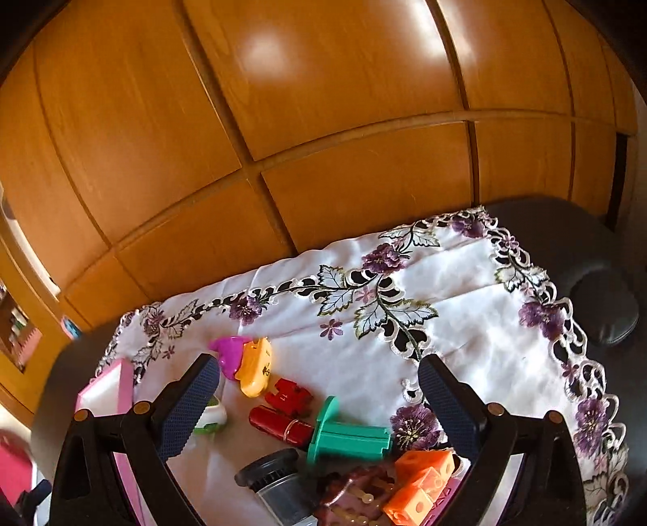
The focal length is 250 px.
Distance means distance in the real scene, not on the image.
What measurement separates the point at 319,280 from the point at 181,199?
0.286 metres

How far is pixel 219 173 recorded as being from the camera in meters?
0.357

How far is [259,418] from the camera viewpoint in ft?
0.668

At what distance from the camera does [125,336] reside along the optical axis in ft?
1.365

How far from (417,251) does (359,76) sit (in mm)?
279

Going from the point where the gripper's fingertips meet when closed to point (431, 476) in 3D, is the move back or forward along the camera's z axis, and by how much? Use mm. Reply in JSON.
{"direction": "back", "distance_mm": 20}

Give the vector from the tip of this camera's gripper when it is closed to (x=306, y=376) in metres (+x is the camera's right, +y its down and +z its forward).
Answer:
(-0.013, 0.060, 0.117)

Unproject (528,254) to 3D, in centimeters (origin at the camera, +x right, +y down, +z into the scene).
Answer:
(28.8, -3.9, 24.9)

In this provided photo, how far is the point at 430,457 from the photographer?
0.419ft

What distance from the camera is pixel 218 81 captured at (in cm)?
25.8

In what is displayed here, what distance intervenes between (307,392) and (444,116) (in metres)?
0.451

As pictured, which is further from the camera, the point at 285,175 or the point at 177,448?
the point at 285,175

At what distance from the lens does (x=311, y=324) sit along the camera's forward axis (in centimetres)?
29.6

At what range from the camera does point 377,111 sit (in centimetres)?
31.0

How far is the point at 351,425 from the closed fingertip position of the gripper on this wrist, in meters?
0.087

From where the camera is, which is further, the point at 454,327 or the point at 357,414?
the point at 454,327

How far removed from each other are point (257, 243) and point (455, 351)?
0.371 meters

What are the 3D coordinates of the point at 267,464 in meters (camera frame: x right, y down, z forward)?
(-0.037, 0.131, 0.143)

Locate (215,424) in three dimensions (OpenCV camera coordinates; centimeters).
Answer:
(-10.9, 14.9, 21.6)

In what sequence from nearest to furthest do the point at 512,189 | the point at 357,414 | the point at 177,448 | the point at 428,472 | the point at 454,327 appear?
the point at 177,448 < the point at 428,472 < the point at 357,414 < the point at 454,327 < the point at 512,189

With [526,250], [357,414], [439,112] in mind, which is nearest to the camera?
[357,414]

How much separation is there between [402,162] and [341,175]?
0.352 ft

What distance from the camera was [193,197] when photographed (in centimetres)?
37.9

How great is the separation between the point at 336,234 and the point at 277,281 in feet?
0.480

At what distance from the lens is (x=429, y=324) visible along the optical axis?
0.242m

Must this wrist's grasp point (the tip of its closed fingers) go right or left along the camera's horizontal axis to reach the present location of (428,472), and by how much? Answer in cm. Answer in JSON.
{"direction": "right", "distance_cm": 6.9}
